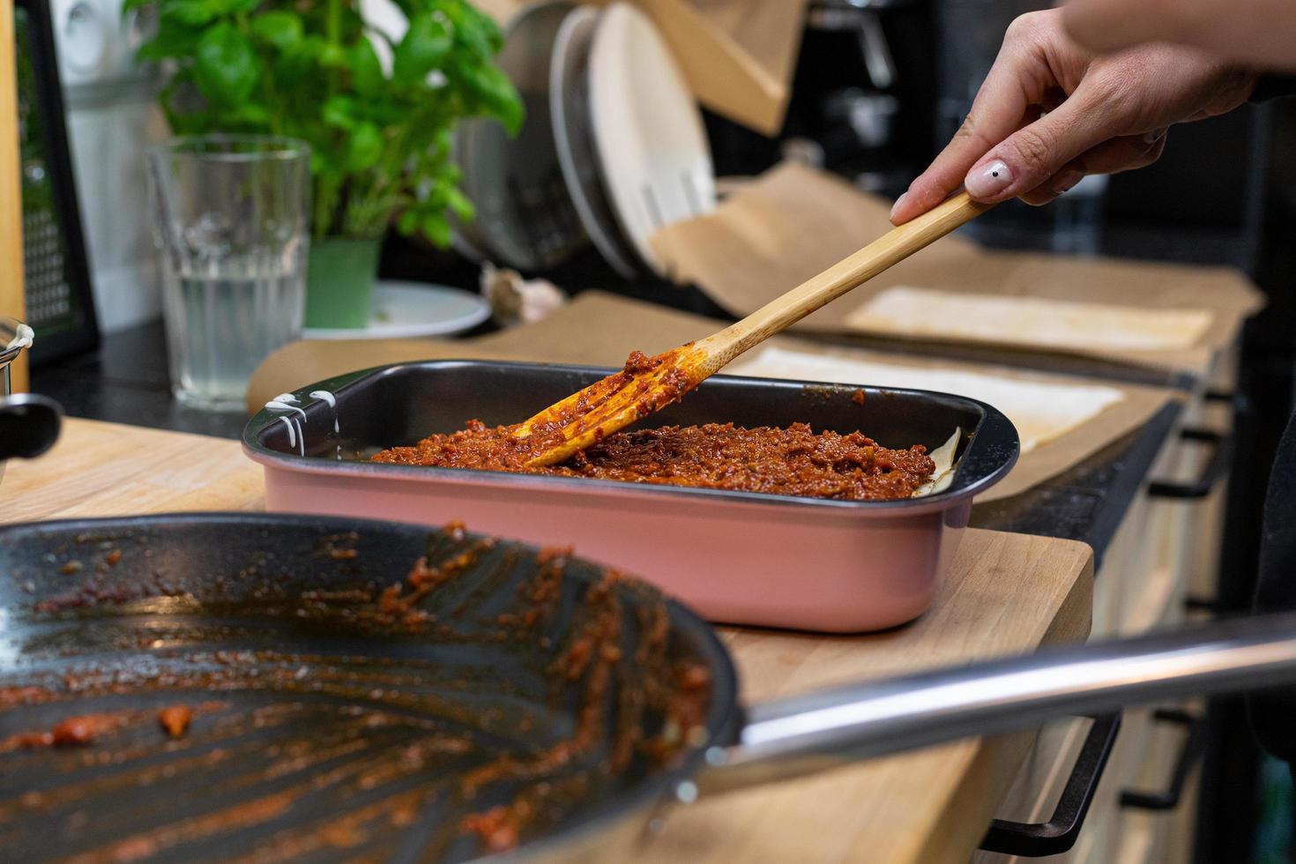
Input: which of the white plate at 413,312 and the spot at 376,651 does the camera see from farther away
Output: The white plate at 413,312
Input: Who is nearer to the camera, the wooden spoon at 723,347 or the drinking glass with water at 228,256?
Output: The wooden spoon
Input: the camera and the spot at 1072,667 more than 33 centimetres apart? True or false?
Output: True
Input: please estimate depth for the spot at 14,650
A rough figure will do. Spell it out.
Output: Seventy-three centimetres
